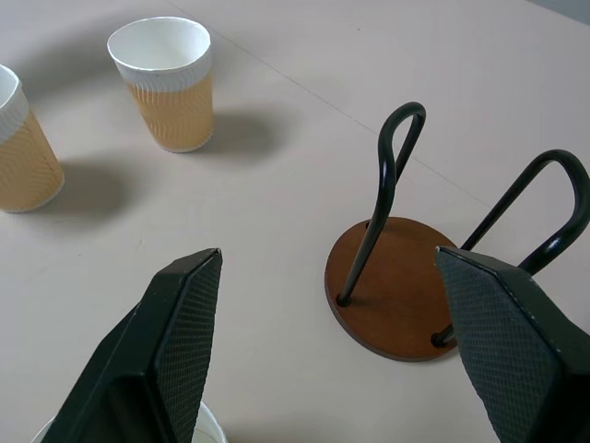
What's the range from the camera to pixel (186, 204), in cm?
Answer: Its depth is about 29.0 cm.
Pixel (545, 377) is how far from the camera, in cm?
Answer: 6.1 cm or so.
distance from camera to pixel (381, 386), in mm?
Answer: 222 mm or so.
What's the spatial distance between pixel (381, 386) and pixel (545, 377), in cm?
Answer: About 17.8 cm apart.
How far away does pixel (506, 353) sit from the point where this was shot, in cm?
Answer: It's roughly 7.1 cm from the lens.
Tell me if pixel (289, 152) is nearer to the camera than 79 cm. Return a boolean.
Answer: true
